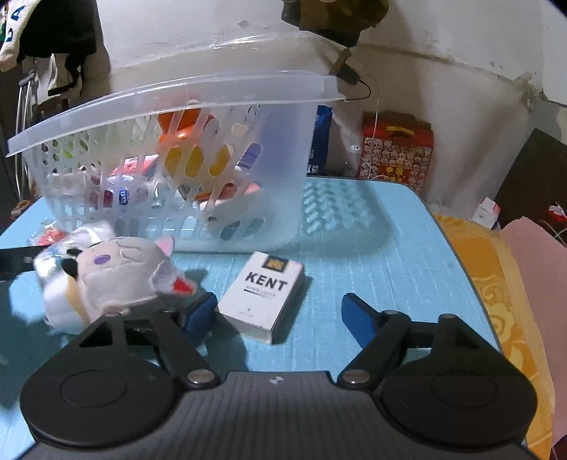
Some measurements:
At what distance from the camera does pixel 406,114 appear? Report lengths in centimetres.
78.7
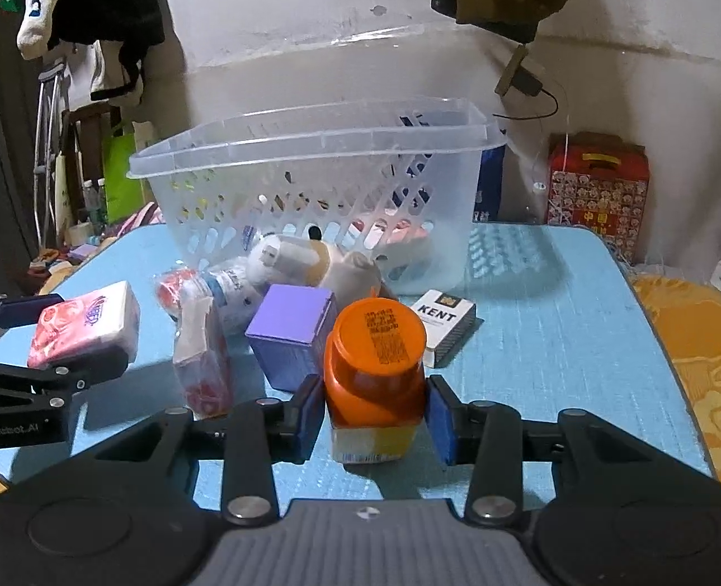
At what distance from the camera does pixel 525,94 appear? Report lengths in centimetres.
83.6
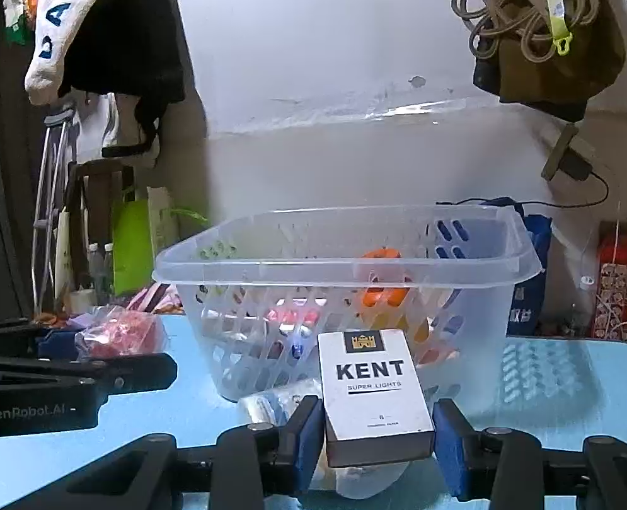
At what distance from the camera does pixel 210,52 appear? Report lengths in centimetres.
124.5
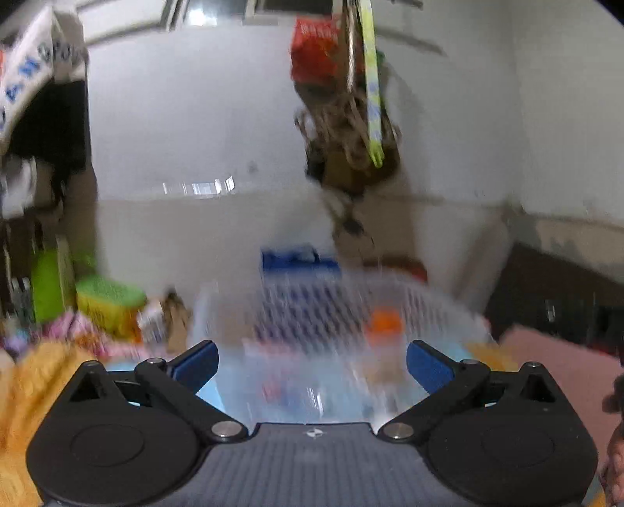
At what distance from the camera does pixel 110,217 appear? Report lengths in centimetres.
88.7
